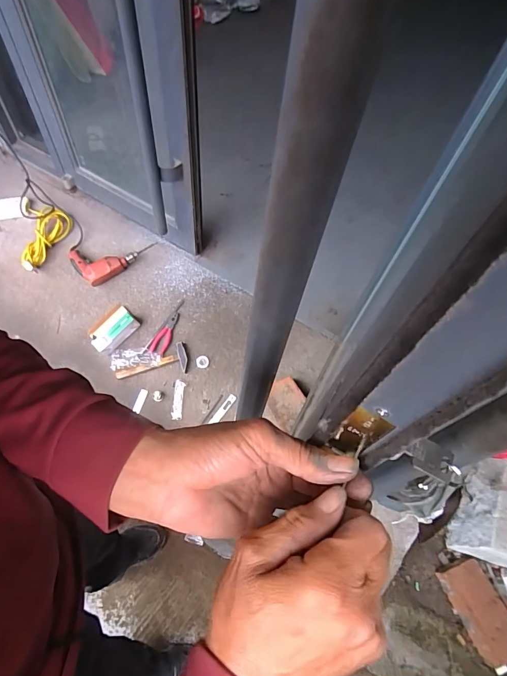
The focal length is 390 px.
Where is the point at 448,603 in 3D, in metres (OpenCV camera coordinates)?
(0.475, 0.673, 1.040)

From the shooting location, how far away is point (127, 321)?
3.810 feet

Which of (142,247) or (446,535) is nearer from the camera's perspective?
(446,535)

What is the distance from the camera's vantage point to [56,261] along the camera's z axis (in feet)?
4.077

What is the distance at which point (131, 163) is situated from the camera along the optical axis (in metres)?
1.171

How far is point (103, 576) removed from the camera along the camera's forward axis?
0.892 metres

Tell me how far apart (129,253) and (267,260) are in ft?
3.596

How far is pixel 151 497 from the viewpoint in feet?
0.775

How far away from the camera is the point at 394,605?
102.9 centimetres

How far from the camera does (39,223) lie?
1250 mm

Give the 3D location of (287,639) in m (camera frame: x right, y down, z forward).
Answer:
(0.014, 0.150, 0.193)

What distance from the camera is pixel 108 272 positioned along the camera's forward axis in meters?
1.216

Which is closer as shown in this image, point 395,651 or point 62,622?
point 62,622

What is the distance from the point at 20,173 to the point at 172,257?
63.0 cm

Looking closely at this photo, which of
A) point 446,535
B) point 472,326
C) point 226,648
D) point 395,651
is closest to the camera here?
point 472,326

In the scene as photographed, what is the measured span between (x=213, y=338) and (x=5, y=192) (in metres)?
0.892

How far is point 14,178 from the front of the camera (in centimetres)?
129.7

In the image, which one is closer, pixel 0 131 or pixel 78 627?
pixel 78 627

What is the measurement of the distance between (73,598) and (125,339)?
88.3cm

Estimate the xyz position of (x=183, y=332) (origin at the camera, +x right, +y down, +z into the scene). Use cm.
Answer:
(-23.7, -1.7, 121.1)

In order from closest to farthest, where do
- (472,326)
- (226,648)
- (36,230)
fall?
(472,326), (226,648), (36,230)

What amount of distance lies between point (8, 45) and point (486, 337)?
1.317m

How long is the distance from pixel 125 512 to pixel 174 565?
0.966 metres
